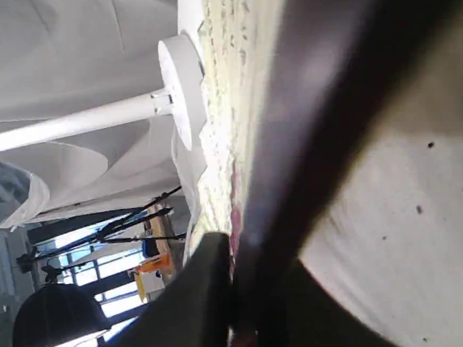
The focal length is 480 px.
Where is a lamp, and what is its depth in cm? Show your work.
Pixel: (61, 319)
Endpoints: (13, 335), (95, 300)
Size in the image = √((95 - 13)² + (335 - 300)²) = 89 px
Physical size ≈ 74.4 cm
Depth = focal length × physical size / size in the image = 480 × 74.4 / 89 = 401.3 cm
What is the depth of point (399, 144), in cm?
20.8
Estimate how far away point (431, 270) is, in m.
0.213
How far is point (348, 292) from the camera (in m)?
0.311
